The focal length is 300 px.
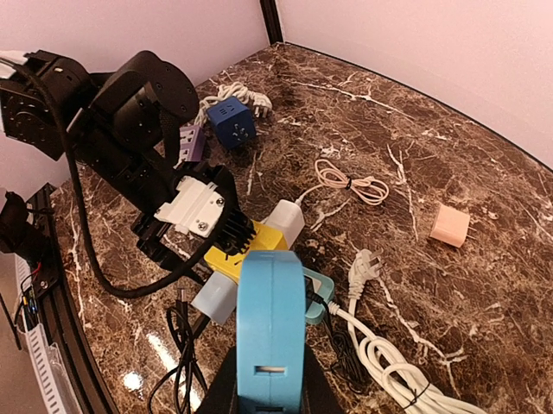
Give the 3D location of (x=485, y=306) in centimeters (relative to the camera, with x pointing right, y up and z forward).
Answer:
(25.2, -11.5, 26.7)

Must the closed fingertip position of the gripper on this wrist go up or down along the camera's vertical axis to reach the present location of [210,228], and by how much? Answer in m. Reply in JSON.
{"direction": "up", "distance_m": 0.035}

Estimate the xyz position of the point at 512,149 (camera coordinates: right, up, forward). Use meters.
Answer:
(0.415, 0.099, 0.377)

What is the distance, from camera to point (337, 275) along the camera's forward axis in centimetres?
33.4

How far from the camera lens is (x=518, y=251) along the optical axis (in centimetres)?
28.9

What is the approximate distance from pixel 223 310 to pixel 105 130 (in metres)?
0.194

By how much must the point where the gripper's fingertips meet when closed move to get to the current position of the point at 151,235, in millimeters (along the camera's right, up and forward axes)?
(-110, 26, 170)

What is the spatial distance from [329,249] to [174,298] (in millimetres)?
204

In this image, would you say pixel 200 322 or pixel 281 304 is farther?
pixel 200 322

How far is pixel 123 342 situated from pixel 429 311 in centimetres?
37.6

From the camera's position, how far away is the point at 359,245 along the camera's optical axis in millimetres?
349

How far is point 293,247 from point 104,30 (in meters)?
0.577

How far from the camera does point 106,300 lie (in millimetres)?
371

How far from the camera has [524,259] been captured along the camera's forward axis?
0.281 metres

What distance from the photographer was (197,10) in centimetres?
58.7

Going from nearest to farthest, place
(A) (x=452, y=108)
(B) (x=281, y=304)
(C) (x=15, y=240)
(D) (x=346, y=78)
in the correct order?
(B) (x=281, y=304), (C) (x=15, y=240), (A) (x=452, y=108), (D) (x=346, y=78)

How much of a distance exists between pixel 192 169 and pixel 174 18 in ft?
1.631

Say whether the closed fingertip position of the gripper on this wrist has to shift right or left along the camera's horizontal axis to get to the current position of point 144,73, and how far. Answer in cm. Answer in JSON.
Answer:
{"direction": "left", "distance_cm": 8.7}

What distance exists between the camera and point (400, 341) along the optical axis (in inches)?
10.72

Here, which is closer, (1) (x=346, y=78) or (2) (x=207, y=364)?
(2) (x=207, y=364)

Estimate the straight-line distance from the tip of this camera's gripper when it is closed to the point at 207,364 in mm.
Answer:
251

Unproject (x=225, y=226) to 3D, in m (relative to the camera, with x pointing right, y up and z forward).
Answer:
(-0.034, -0.015, 0.240)

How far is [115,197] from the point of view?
0.490 m

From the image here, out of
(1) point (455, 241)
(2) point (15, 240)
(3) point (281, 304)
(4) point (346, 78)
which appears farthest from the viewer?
(4) point (346, 78)

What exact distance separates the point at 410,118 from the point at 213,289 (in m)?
0.421

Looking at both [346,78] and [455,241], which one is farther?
[346,78]

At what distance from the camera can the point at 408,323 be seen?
0.282 meters
